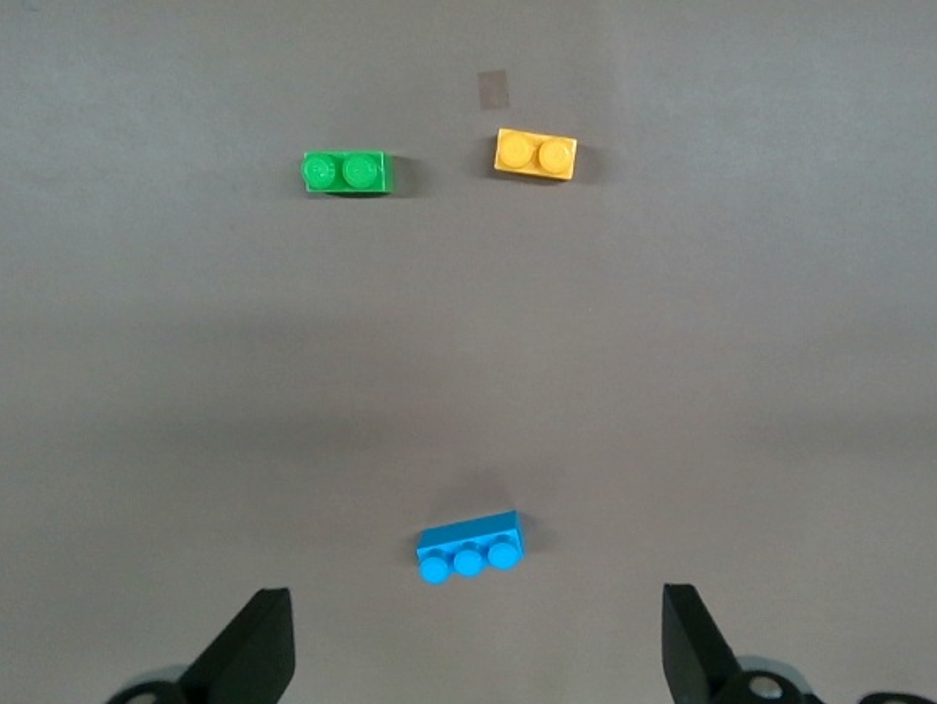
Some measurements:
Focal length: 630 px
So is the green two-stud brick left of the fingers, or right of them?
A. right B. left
B
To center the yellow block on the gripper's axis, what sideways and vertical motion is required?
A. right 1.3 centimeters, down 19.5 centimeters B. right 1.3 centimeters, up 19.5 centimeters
B
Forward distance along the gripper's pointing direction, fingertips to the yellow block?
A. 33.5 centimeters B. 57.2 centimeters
A
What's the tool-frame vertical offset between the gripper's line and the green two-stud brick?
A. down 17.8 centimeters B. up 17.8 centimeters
B
